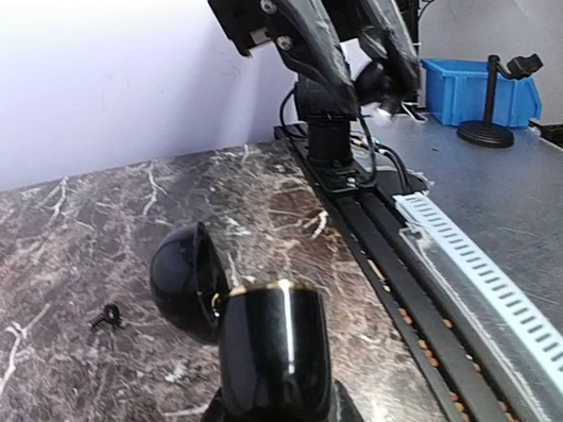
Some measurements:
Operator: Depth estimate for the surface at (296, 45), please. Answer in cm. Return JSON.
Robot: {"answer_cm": 15.0}
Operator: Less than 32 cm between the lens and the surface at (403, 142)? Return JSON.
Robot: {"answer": false}
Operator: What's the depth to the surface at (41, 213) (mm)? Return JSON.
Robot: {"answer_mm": 479}
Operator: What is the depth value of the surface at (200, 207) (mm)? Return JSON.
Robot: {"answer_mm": 455}
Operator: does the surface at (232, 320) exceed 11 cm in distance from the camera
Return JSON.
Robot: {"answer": false}
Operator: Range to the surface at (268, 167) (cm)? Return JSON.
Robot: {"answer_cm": 54.6}
